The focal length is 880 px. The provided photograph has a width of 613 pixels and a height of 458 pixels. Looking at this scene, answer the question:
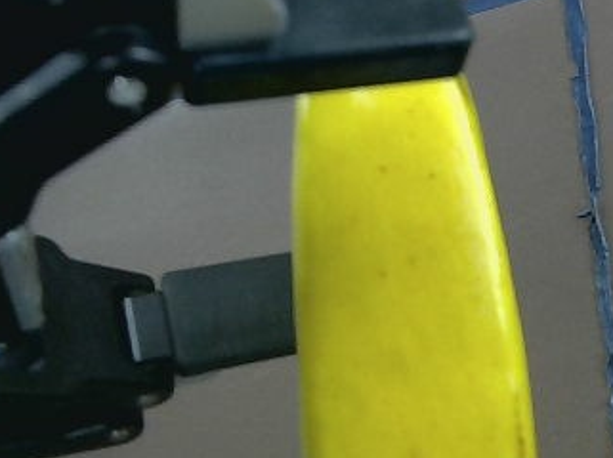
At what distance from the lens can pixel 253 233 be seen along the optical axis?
1.576 feet

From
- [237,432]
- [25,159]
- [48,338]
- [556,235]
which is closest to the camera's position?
[25,159]

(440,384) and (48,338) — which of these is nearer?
(440,384)

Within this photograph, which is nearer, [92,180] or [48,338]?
[48,338]

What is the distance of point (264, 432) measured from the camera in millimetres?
459

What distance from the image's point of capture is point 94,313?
0.609 feet

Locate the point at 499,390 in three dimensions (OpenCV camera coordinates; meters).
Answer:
(0.026, 0.022, 0.119)

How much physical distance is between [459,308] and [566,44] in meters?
0.304

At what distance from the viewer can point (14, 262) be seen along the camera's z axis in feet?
0.469

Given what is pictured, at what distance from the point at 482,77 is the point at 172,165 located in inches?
7.70

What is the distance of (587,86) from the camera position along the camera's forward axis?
38.6 cm

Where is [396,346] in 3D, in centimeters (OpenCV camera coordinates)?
(1.3, 1.6, 12.3)

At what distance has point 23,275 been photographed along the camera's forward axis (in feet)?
0.483

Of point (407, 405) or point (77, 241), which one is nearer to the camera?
point (407, 405)

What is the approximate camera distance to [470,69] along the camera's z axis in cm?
42.0

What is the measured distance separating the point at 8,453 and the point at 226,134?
0.337 m

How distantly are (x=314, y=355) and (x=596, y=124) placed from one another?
0.289 m

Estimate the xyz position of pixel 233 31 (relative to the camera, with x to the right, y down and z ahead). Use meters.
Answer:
(-0.009, -0.025, 0.111)

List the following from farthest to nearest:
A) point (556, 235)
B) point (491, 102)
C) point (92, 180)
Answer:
1. point (92, 180)
2. point (491, 102)
3. point (556, 235)

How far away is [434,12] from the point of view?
11.9 cm

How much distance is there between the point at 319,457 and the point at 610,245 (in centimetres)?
27.7

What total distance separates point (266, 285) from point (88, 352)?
1.65 inches

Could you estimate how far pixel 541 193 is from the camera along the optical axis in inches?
15.41
